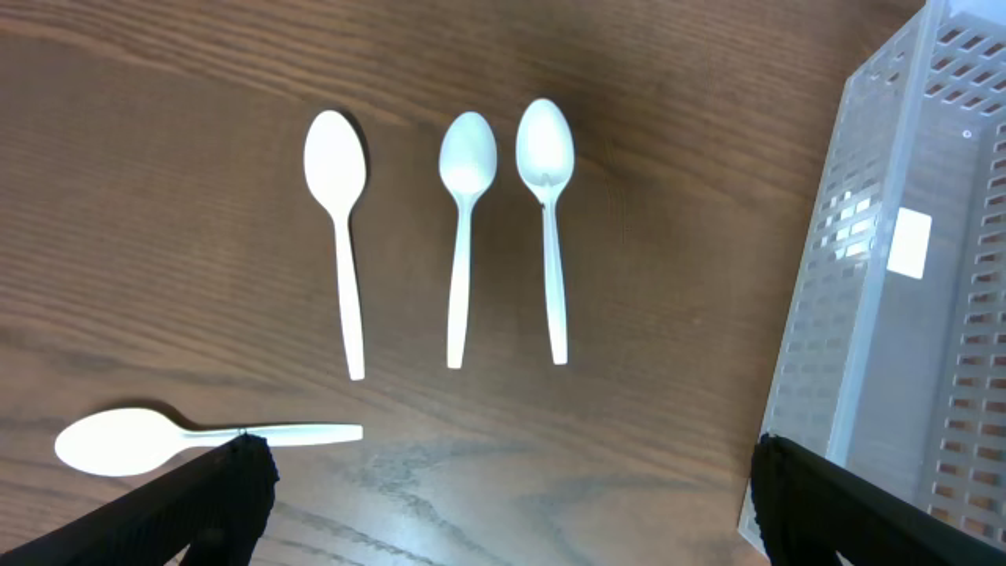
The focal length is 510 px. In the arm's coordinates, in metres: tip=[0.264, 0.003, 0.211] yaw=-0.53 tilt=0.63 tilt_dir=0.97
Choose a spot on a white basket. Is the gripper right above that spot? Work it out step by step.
White basket: pixel (888, 382)
Spot straight below the gripper: (485, 400)
Gap right in the image ≈ 0.257 m
Gap up in the image ≈ 0.014 m
Image right, in the arm's axes = (cos(yaw), sin(yaw)) = (cos(-0.53), sin(-0.53)) = (0.863, -0.506)
Image up, in the arm's axes = (-sin(yaw), cos(yaw)) = (0.506, 0.863)
Move = gap right × image right + gap up × image up = 0.257 × (0.863, -0.506) + 0.014 × (0.506, 0.863) = (0.229, -0.118) m
New position = tip + move = (0.264, 0.003) + (0.229, -0.118) = (0.493, -0.115) m
Distance to move = √(0.229² + (-0.118)²) = 0.258 m
Lined up (within 0.02 m)? 0.258 ≥ 0.02, so no
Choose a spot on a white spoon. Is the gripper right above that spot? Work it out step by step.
White spoon: pixel (120, 441)
Spot straight below the gripper: (485, 400)
Gap right in the image ≈ -0.217 m
Gap up in the image ≈ -0.026 m
Image right, in the arm's axes = (cos(yaw), sin(yaw)) = (cos(-0.53), sin(-0.53)) = (0.863, -0.506)
Image up, in the arm's axes = (-sin(yaw), cos(yaw)) = (0.506, 0.863)
Move = gap right × image right + gap up × image up = -0.217 × (0.863, -0.506) + (-0.026) × (0.506, 0.863) = (-0.200, 0.087) m
New position = tip + move = (0.264, 0.003) + (-0.200, 0.087) = (0.064, 0.090) m
Distance to move = √((-0.200)² + 0.087²) = 0.218 m
Lined up (within 0.02 m)? 0.218 ≥ 0.02, so no
